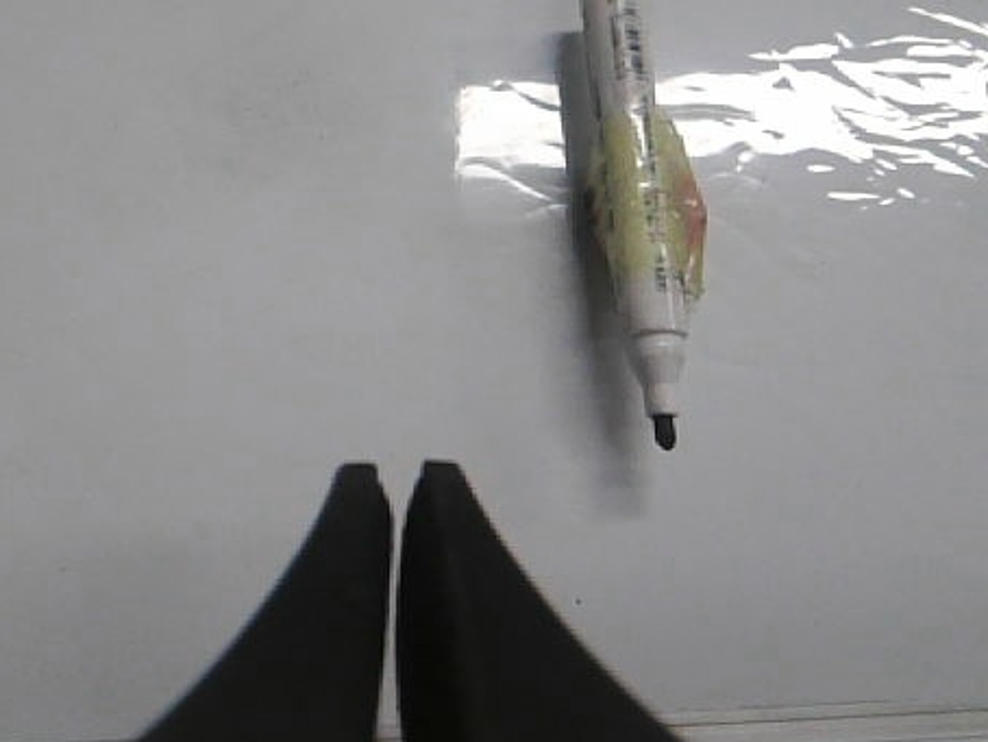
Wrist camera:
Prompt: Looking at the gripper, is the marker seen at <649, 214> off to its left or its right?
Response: right

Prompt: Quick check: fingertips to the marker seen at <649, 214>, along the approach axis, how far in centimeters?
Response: 14.1

